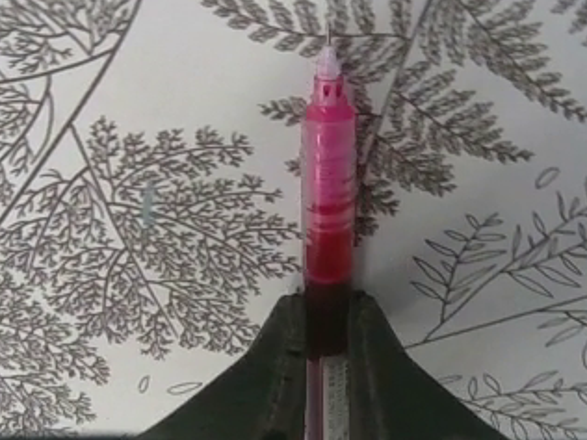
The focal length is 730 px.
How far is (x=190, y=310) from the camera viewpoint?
0.520 feet

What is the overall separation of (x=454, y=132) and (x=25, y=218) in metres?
0.088

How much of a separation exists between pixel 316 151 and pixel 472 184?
2.9 centimetres

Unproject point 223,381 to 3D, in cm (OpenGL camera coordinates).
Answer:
(-0.9, -2.2, -9.8)

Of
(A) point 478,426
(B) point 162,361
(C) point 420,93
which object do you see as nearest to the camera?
(A) point 478,426

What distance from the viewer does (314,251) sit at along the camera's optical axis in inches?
5.41

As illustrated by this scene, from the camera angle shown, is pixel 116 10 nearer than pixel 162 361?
Yes

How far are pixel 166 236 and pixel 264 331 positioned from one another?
38mm

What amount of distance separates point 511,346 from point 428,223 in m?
0.034

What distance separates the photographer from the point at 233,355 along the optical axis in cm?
16.3

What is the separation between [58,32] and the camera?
0.131 m

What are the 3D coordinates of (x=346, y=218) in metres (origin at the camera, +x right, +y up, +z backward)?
(0.010, 0.000, -0.134)

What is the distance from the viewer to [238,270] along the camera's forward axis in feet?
0.495

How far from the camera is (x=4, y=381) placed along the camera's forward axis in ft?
0.589

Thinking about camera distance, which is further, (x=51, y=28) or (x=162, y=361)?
(x=162, y=361)

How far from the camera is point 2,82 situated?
0.137 meters

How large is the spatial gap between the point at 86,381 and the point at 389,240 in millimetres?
83

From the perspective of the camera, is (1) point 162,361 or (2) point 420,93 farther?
(1) point 162,361

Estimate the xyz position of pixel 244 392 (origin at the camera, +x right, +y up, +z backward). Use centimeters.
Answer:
(-0.6, -2.2, -9.3)

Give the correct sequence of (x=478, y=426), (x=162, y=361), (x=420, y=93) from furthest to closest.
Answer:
(x=162, y=361) > (x=420, y=93) > (x=478, y=426)

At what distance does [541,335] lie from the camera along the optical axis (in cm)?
14.6

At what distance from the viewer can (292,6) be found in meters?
0.121
